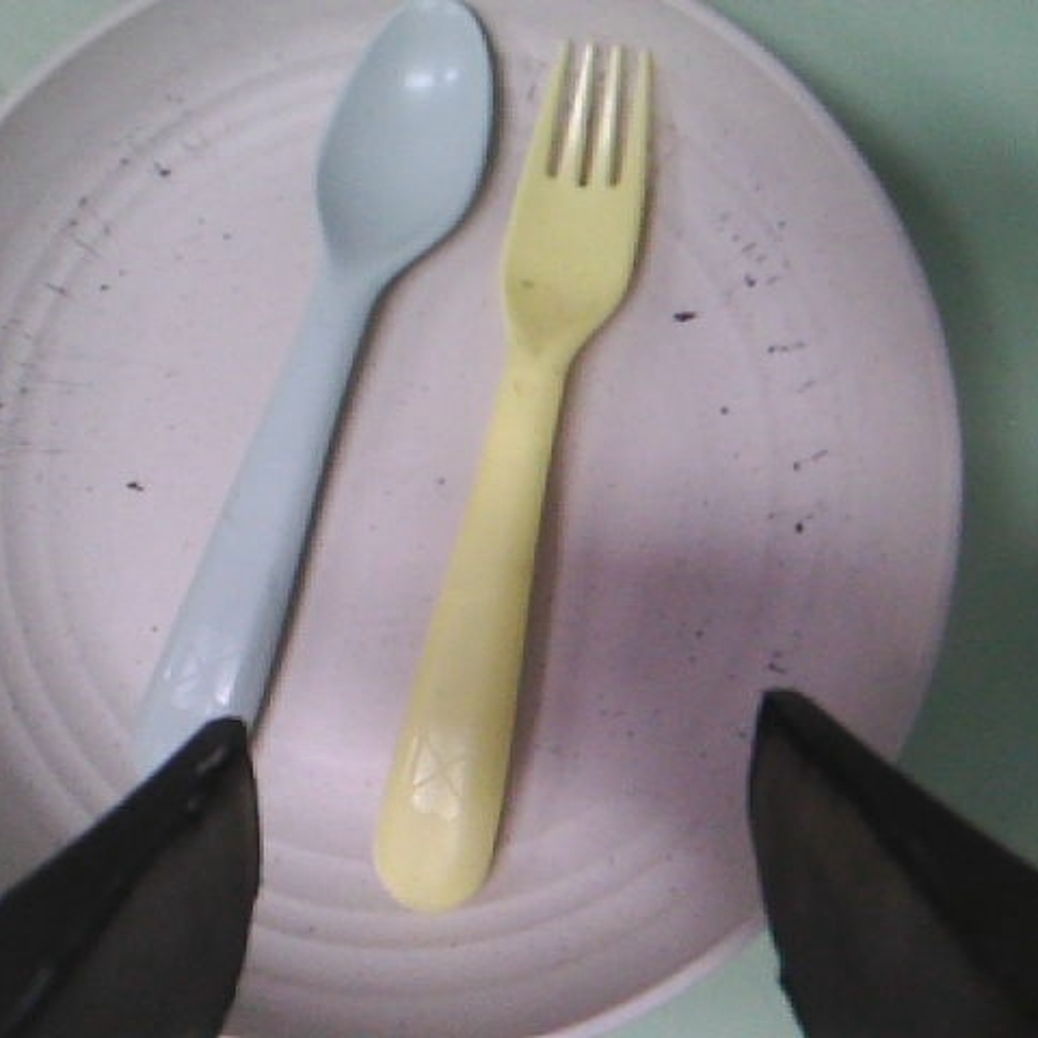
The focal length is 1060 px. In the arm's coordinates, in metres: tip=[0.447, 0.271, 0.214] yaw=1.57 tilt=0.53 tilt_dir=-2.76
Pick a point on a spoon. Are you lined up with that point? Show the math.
Spoon: pixel (401, 167)
Going straight down, the gripper lands at: (617, 720)
Offset right in the picture ≈ -0.035 m
Offset up in the picture ≈ 0.105 m
Picture right, in the arm's axes = (cos(yaw), sin(yaw)) = (cos(1.57), sin(1.57)) = (0.001, 1.000)
Picture up, in the arm's axes = (-sin(yaw), cos(yaw)) = (-1.000, 0.001)
Move = offset right × picture right + offset up × picture up = -0.035 × (0.001, 1.000) + 0.105 × (-1.000, 0.001) = (-0.105, -0.035) m
New position = tip + move = (0.447, 0.271) + (-0.105, -0.035) = (0.342, 0.236) m
Length of the move = √((-0.105)² + (-0.035)²) = 0.111 m
Lined up (within 0.02 m)? 0.111 ≥ 0.02, so no
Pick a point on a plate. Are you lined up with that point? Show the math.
Plate: pixel (94, 312)
Going straight down, the gripper lands at: (617, 720)
Offset right in the picture ≈ -0.102 m
Offset up in the picture ≈ 0.084 m
Picture right, in the arm's axes = (cos(yaw), sin(yaw)) = (cos(1.57), sin(1.57)) = (0.001, 1.000)
Picture up, in the arm's axes = (-sin(yaw), cos(yaw)) = (-1.000, 0.001)
Move = offset right × picture right + offset up × picture up = -0.102 × (0.001, 1.000) + 0.084 × (-1.000, 0.001) = (-0.084, -0.102) m
New position = tip + move = (0.447, 0.271) + (-0.084, -0.102) = (0.363, 0.169) m
Length of the move = √((-0.084)² + (-0.102)²) = 0.132 m
Lined up (within 0.02 m)? 0.132 ≥ 0.02, so no
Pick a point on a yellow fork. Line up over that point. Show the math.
Yellow fork: pixel (578, 204)
Going straight down, the gripper lands at: (617, 720)
Offset right in the picture ≈ -0.002 m
Offset up in the picture ≈ 0.096 m
Picture right, in the arm's axes = (cos(yaw), sin(yaw)) = (cos(1.57), sin(1.57)) = (0.001, 1.000)
Picture up, in the arm's axes = (-sin(yaw), cos(yaw)) = (-1.000, 0.001)
Move = offset right × picture right + offset up × picture up = -0.002 × (0.001, 1.000) + 0.096 × (-1.000, 0.001) = (-0.096, -0.002) m
New position = tip + move = (0.447, 0.271) + (-0.096, -0.002) = (0.351, 0.269) m
Length of the move = √((-0.096)² + (-0.002)²) = 0.096 m
Lined up before moving (within 0.02 m)? 0.096 ≥ 0.02, so no
